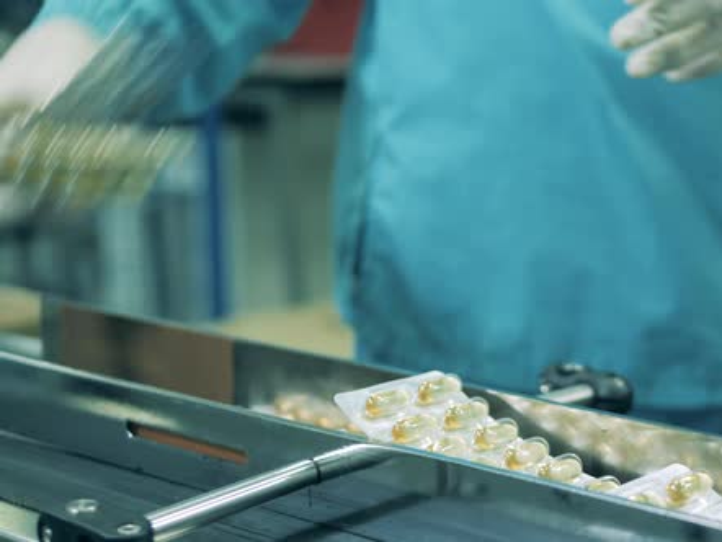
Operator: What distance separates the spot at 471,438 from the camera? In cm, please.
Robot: It's about 82 cm away.
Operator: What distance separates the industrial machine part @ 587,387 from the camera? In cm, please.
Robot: It's about 89 cm away.
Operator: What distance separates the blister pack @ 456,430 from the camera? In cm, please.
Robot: It's about 83 cm away.
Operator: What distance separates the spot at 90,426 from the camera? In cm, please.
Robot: It's about 85 cm away.
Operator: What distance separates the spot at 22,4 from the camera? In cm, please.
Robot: It's about 99 cm away.
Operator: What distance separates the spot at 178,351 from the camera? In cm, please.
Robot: It's about 94 cm away.
